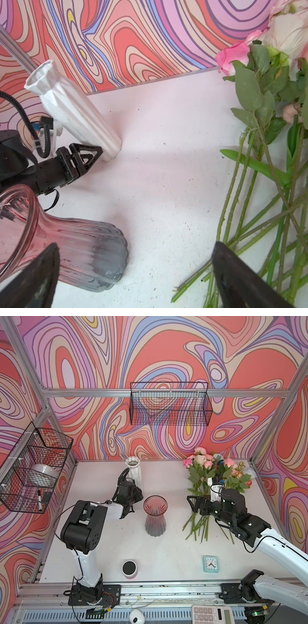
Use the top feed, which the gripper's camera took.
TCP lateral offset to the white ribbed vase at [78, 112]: left by 10.9 cm
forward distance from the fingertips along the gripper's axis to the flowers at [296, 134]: 18.6 cm
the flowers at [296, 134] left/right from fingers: right by 25.6 cm
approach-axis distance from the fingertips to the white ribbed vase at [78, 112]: 29.4 cm
